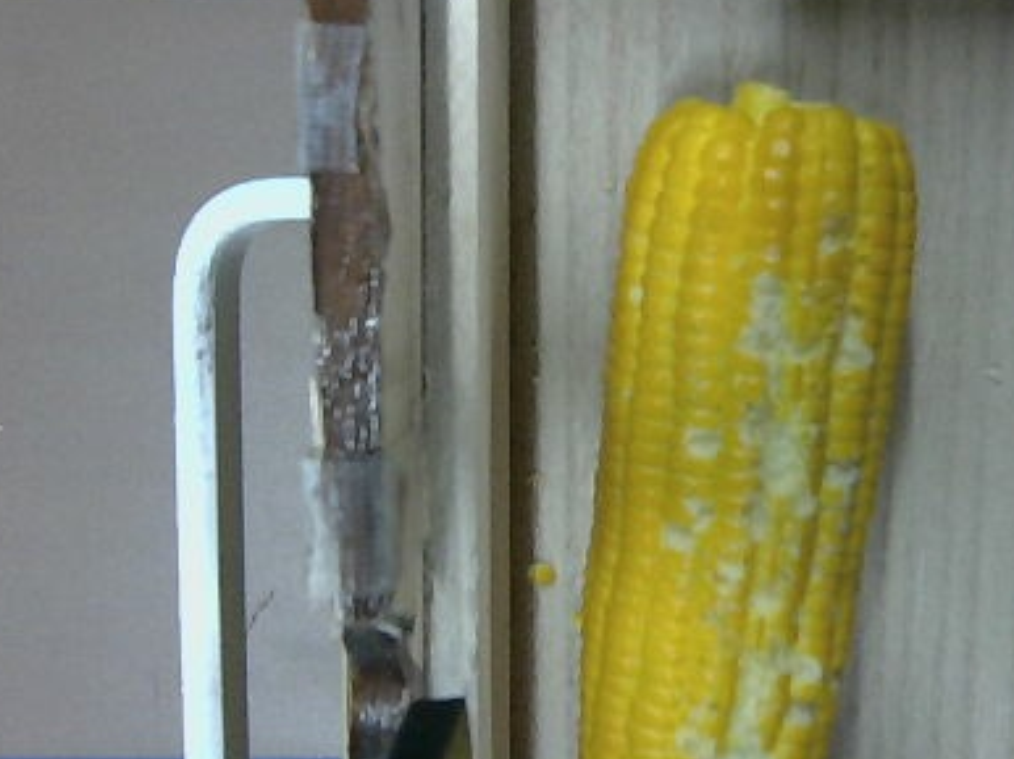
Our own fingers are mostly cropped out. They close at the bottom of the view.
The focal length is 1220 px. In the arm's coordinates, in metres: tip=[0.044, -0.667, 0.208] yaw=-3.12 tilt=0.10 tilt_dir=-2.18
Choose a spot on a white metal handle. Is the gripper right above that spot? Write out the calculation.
White metal handle: at (221, 229)
Going straight down, the gripper lands at: (744, 640)
Error right in the picture ≈ -0.086 m
Error up in the picture ≈ 0.071 m
Picture right, in the arm's axes = (cos(yaw), sin(yaw)) = (cos(-3.12), sin(-3.12)) = (-1.000, -0.022)
Picture up, in the arm's axes = (-sin(yaw), cos(yaw)) = (0.022, -1.000)
Move = error right * picture right + error up * picture up = -0.086 * (-1.000, -0.022) + 0.071 * (0.022, -1.000) = (0.088, -0.069) m
Goal = tip + move = (0.044, -0.667) + (0.088, -0.069) = (0.132, -0.736) m
Length of the move = sqrt(0.088^2 + (-0.069)^2) = 0.112 m
Lined up (within 0.02 m)? 0.112 >= 0.02, so no
